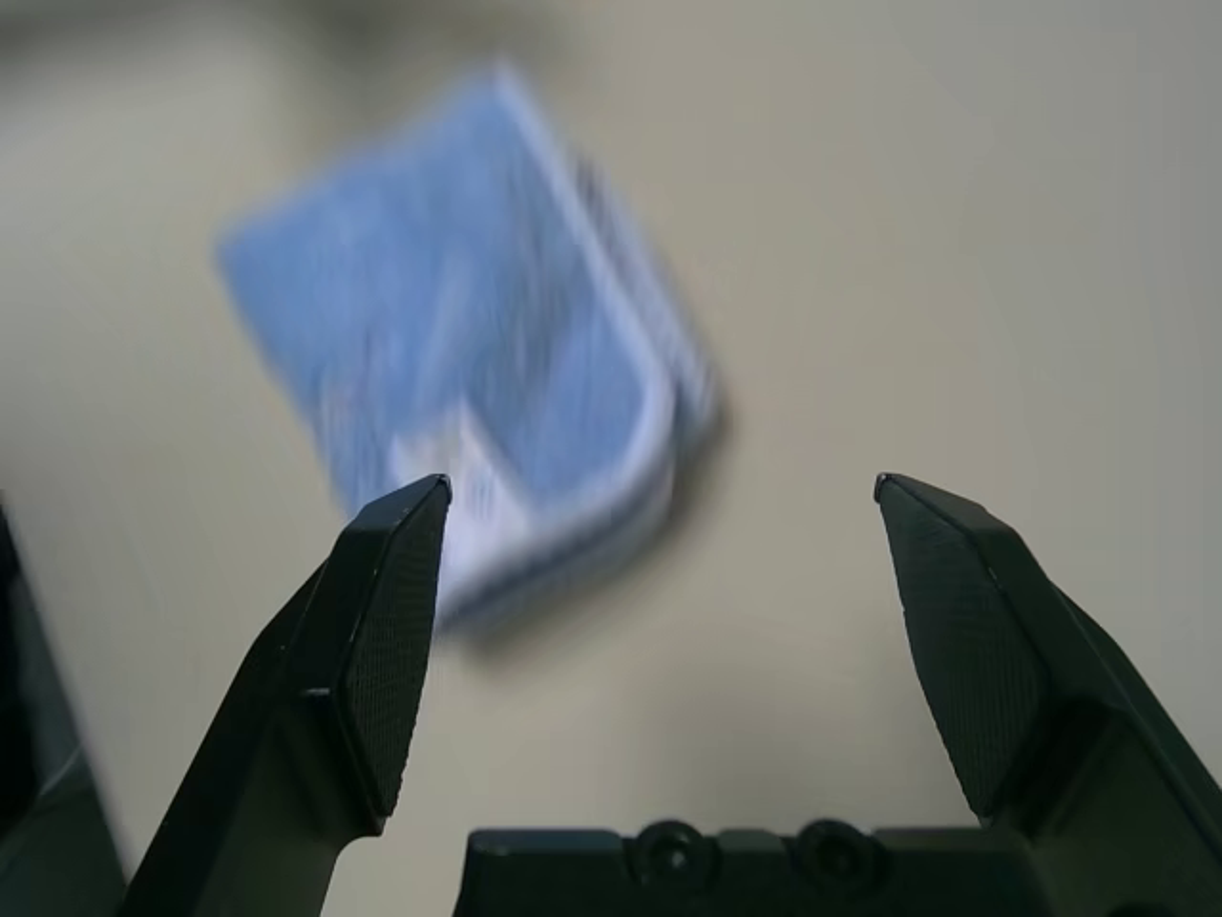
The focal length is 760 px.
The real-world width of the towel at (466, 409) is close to 14 centimeters.
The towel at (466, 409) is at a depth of 26 centimeters.
